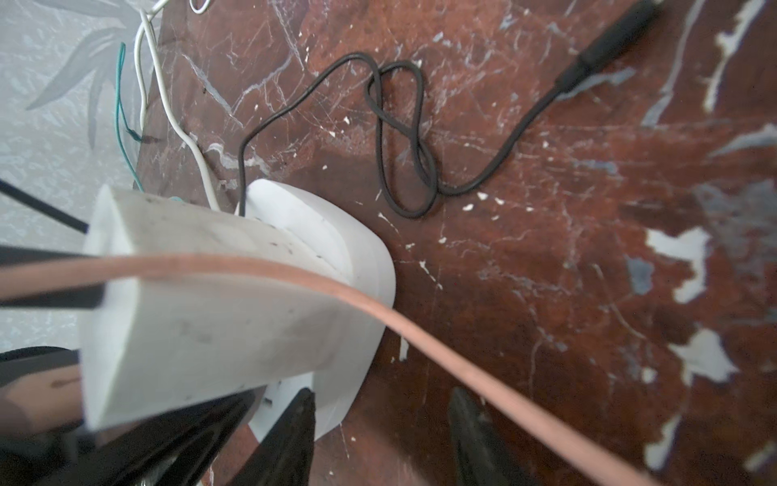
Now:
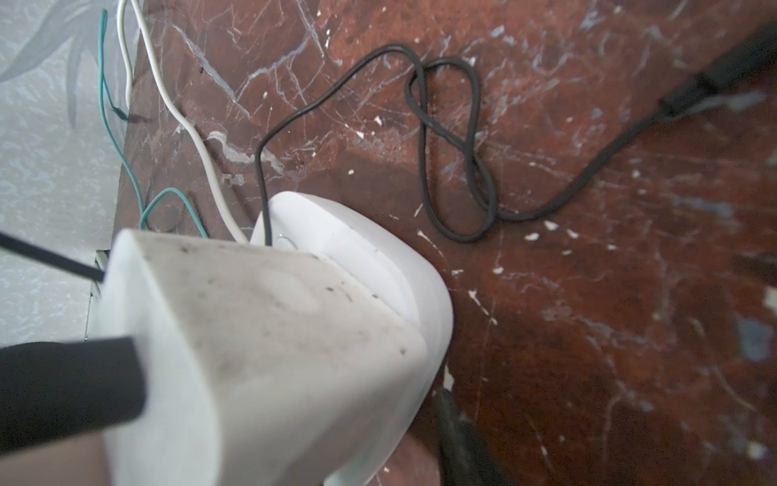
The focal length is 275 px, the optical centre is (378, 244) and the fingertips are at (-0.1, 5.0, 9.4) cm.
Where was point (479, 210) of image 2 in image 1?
[425, 188]
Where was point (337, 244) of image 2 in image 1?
[294, 218]
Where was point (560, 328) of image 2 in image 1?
[492, 285]
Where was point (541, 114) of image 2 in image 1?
[472, 102]
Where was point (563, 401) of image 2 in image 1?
[496, 351]
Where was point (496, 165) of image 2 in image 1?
[439, 149]
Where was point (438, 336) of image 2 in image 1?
[376, 293]
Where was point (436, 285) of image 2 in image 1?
[378, 251]
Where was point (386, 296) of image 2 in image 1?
[328, 257]
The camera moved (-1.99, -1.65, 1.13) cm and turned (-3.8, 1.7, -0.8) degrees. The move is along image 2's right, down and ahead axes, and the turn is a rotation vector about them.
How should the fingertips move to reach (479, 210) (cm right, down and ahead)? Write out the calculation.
In image 1: (425, 188)
Lens distortion: small
Corrected for the turn = (425, 188) rotated by (3.8, -1.7, 0.8) degrees = (418, 170)
Disparity in x = 418 − 479 = -61 px
Pixels from centre = 418 − 378 = 40 px
Depth = (focal length × move right − pixels from centre × move ahead) ÷ disparity = (275 × (-1.99) − 40 × 1.13) ÷ (-61) = (-547.25 − 45.2) ÷ (-61) = -592.45 ÷ (-61) = 9.7 cm
Right of the camera = (x − centre x) × depth ÷ focal length = (479 − 378) × 9.7 ÷ 275 = 3.6 cm
Down from the camera = (y − centre y) × depth ÷ focal length = (210 − 244) × 9.7 ÷ 275 = -1.2 cm
Offset = (right, down, depth) − fingertips = (3.6, -1.2, 9.7) − (-0.1, 5.0, 9.4) = (3.7, -6.2, 0.3) cm
Is that point where the fingertips would close? no
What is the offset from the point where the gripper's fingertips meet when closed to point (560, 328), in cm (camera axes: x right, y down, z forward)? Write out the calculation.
In image 1: (492, 285)
Lens distortion: small
Corrected for the turn = (492, 285) rotated by (3.8, -1.7, 0.8) degrees = (481, 268)
Disparity in x = 481 − 560 = -79 px
Pixels from centre = 481 − 378 = 103 px
Depth = (focal length × move right − pixels from centre × move ahead) ÷ disparity = (275 × (-1.99) − 103 × 1.13) ÷ (-79) = (-547.25 − 116.39) ÷ (-79) = -663.64 ÷ (-79) = 8.4 cm
Right of the camera ≈ 5.6 cm
Down from the camera ≈ 2.4 cm
Offset = (right, down, depth) − fingertips = (5.6, 2.4, 8.4) − (-0.1, 5.0, 9.4) = (5.7, -2.6, -1.0) cm
Is that point where the fingertips would close? no
